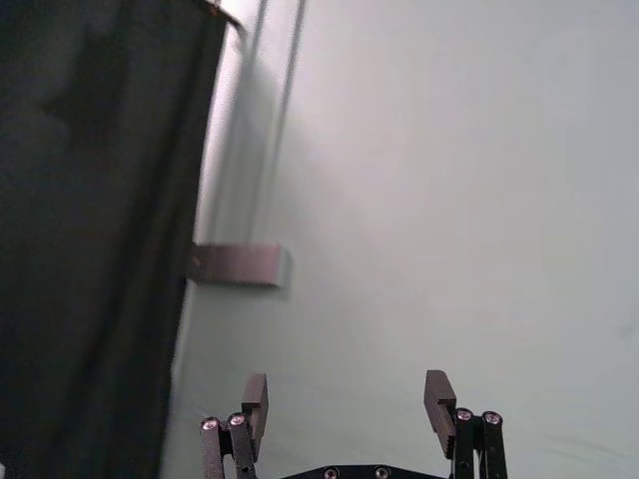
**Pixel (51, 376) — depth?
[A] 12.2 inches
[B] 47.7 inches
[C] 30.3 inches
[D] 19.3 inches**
[C] 30.3 inches

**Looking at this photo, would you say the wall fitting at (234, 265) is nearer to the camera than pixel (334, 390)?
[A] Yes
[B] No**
[B] No

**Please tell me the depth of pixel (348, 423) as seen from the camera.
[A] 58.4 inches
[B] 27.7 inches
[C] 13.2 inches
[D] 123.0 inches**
[B] 27.7 inches

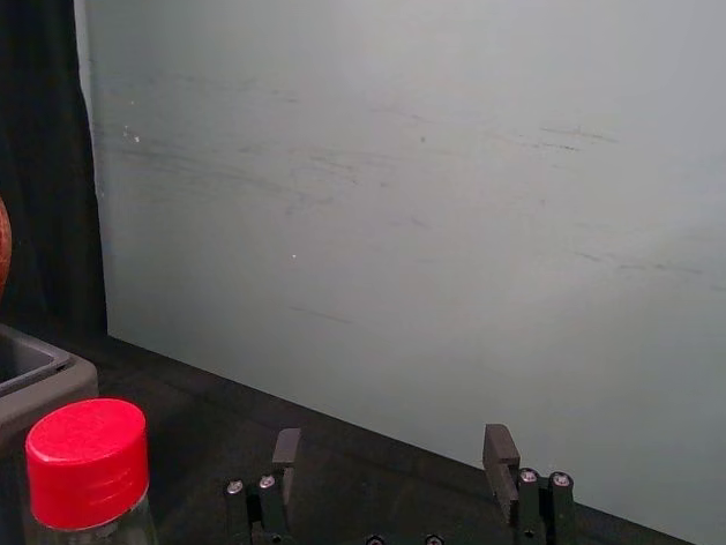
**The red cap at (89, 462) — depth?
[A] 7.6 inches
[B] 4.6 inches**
[B] 4.6 inches

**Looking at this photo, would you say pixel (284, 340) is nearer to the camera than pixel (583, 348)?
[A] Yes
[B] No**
[B] No

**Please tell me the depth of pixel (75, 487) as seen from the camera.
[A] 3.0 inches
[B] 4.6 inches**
[B] 4.6 inches

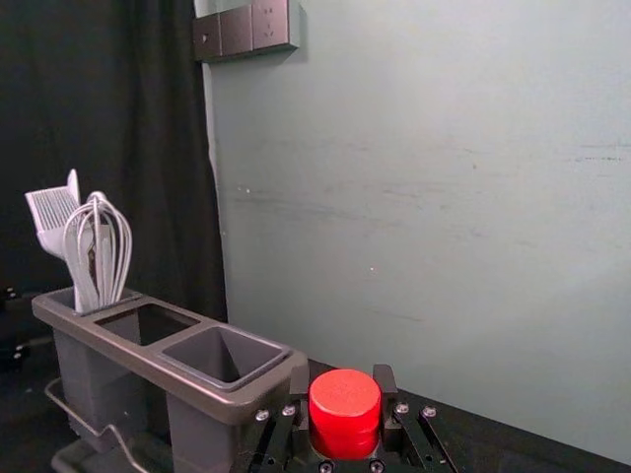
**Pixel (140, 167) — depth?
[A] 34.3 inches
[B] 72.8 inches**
[A] 34.3 inches

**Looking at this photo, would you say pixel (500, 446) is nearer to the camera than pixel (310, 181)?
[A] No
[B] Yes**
[B] Yes

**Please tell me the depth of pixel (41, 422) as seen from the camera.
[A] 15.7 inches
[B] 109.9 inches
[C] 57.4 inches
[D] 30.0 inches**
[A] 15.7 inches

